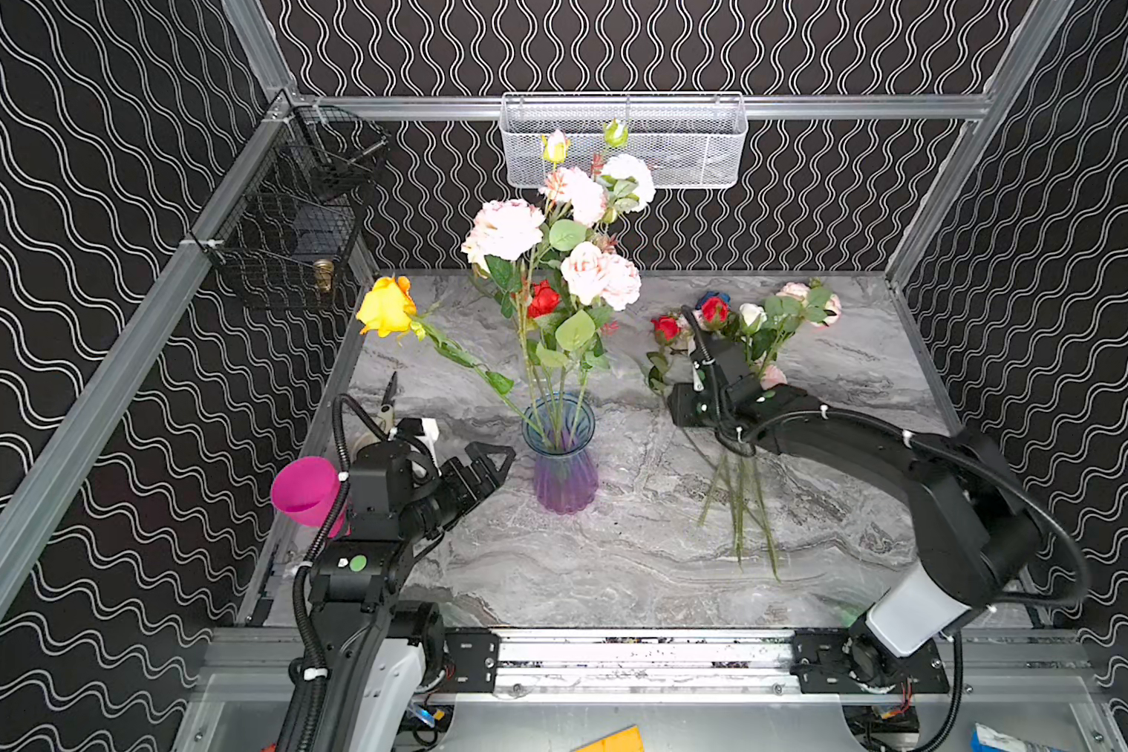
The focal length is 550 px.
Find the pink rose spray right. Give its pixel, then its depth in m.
(813, 301), 1.066 m
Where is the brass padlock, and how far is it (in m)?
(324, 266), 0.834 m
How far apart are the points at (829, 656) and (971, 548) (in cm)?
40.4
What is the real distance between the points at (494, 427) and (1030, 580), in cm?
90.3
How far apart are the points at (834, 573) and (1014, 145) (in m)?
0.75
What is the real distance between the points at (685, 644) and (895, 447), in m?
0.45
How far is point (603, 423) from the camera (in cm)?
99.6
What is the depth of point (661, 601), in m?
0.81
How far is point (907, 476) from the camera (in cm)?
49.4
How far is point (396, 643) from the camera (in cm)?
63.8
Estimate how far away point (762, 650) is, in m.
0.77
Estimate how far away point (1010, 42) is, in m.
0.88
